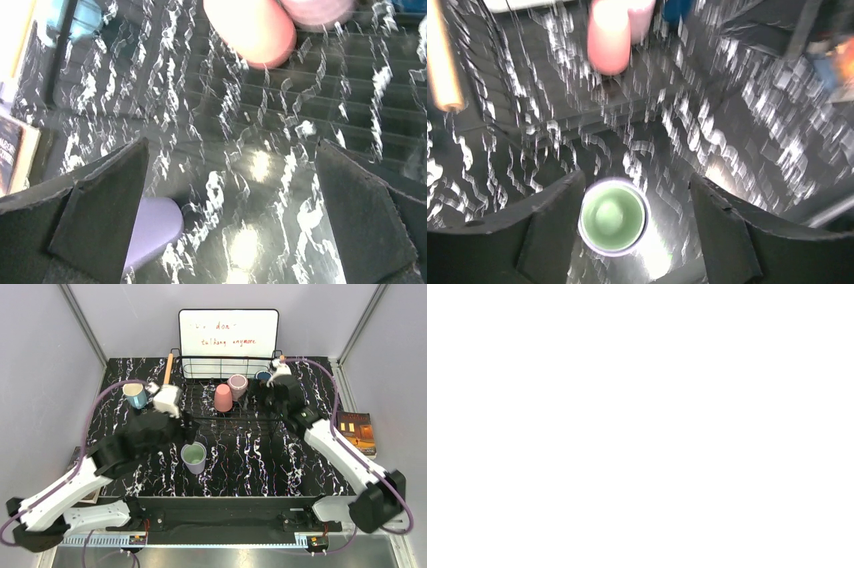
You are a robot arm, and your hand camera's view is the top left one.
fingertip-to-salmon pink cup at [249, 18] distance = 18 cm.
